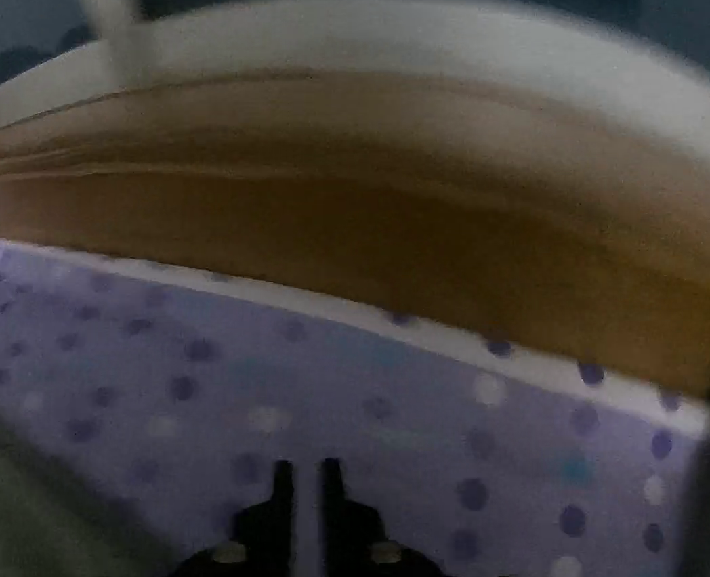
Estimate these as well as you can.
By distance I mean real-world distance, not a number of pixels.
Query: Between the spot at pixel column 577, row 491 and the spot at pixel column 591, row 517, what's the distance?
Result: 1.1cm
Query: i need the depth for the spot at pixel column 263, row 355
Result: 16.1cm
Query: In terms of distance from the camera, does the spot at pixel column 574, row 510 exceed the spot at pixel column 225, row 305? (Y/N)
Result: N
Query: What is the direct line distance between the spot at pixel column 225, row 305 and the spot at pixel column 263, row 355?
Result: 3.5cm
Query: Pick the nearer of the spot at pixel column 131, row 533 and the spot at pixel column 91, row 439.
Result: The spot at pixel column 131, row 533
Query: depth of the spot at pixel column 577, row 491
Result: 11.8cm
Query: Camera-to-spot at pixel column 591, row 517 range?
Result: 11.0cm
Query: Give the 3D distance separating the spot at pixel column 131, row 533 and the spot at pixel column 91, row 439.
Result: 4.6cm
